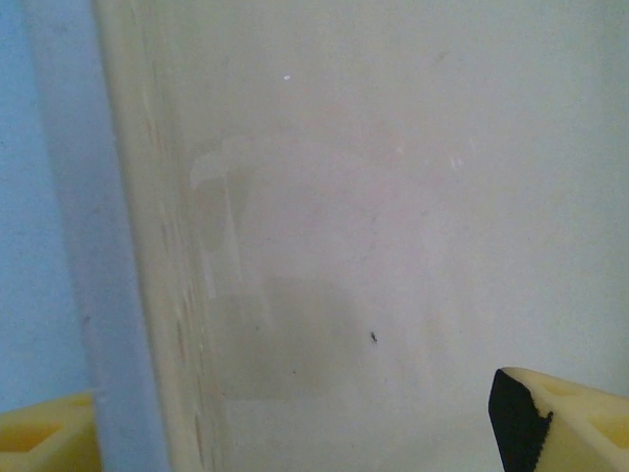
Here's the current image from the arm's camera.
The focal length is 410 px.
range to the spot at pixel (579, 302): 0.163 metres.
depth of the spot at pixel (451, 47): 0.139 metres.
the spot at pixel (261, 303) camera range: 0.122 metres.
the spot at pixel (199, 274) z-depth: 0.115 metres.
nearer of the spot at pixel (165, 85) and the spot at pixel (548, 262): The spot at pixel (165, 85).
